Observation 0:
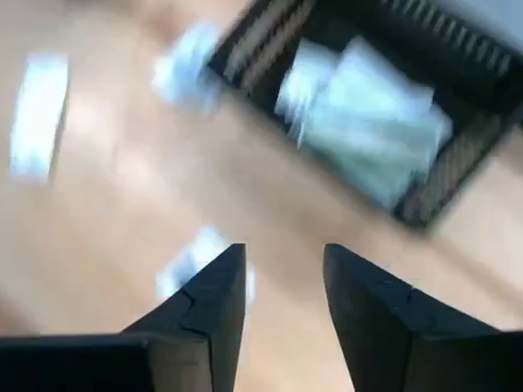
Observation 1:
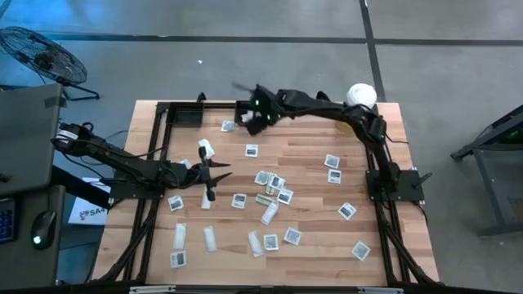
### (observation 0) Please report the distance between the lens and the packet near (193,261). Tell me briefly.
Around 239mm.

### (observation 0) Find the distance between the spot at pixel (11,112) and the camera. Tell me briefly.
The depth is 273mm.

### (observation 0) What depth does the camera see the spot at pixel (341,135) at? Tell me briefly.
Its depth is about 217mm.

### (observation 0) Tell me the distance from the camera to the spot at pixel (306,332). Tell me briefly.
Estimated at 223mm.

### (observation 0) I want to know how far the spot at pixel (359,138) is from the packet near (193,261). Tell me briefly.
I'd say 135mm.

